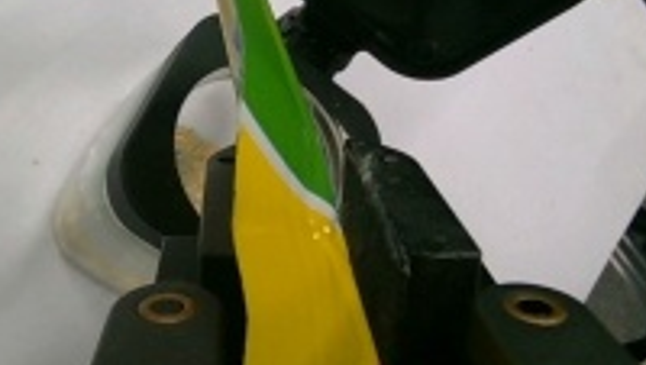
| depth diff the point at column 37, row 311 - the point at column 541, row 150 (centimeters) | -17 |
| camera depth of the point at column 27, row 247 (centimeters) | 24 |
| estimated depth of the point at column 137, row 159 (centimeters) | 18 |
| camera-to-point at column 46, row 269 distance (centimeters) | 24 |
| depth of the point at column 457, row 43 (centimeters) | 21 |
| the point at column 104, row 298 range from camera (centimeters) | 25 |
